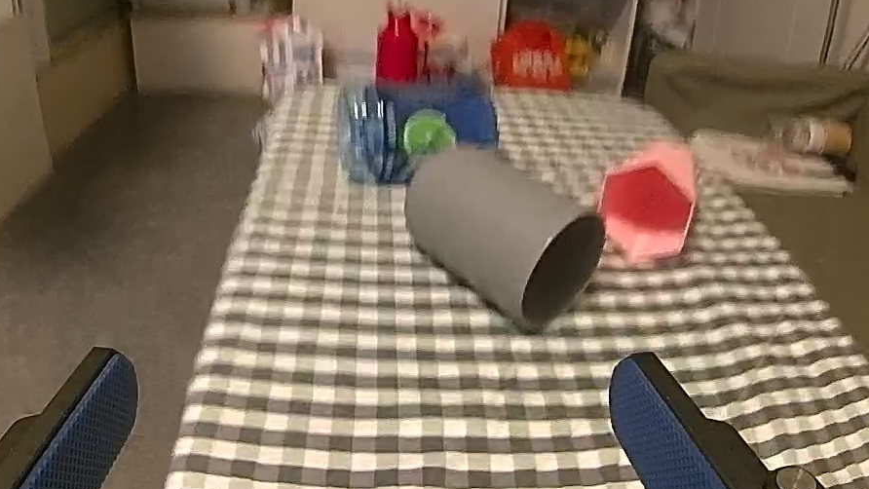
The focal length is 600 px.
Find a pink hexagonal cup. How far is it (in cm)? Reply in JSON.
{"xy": [645, 195], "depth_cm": 37.0}
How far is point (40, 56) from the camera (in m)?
1.429
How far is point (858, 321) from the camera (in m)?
0.581
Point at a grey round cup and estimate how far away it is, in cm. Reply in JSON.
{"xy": [520, 244], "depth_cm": 28.7}
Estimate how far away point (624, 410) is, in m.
0.102
